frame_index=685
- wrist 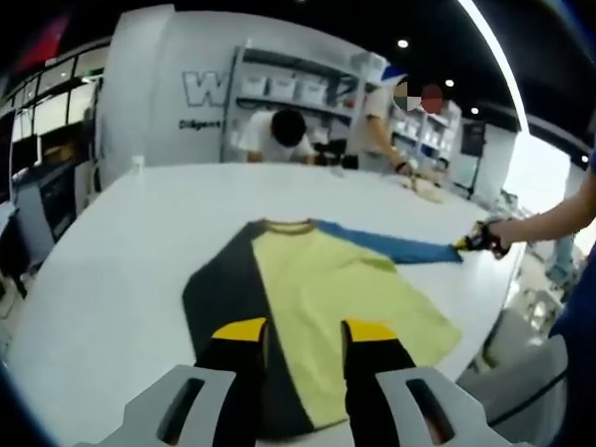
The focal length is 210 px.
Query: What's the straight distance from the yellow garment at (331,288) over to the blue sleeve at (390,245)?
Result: 25.1 cm
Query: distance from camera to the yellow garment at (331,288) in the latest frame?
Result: 34.4 cm
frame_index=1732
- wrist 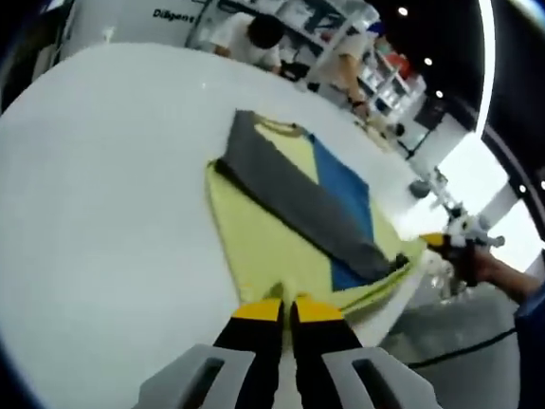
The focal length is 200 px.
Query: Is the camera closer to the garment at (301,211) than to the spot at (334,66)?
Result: Yes
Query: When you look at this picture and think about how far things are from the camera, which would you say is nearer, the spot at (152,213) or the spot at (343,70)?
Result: The spot at (152,213)
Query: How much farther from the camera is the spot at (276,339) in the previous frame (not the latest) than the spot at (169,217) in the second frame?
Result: 7.3 cm
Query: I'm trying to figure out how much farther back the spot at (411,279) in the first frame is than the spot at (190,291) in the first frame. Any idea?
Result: 10.8 cm
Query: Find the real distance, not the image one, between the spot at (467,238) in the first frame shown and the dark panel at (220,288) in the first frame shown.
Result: 64.4 cm
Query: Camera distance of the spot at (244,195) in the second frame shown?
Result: 23.3 cm
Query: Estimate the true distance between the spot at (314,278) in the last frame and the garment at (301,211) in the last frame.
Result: 9.4 cm
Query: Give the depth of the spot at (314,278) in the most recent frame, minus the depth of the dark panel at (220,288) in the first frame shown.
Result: -10.3 cm
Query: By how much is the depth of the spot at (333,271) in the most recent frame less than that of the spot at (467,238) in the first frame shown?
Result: 26.0 cm
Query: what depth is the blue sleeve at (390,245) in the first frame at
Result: 50.7 cm
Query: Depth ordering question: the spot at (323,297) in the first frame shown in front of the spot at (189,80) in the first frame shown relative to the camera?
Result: Yes
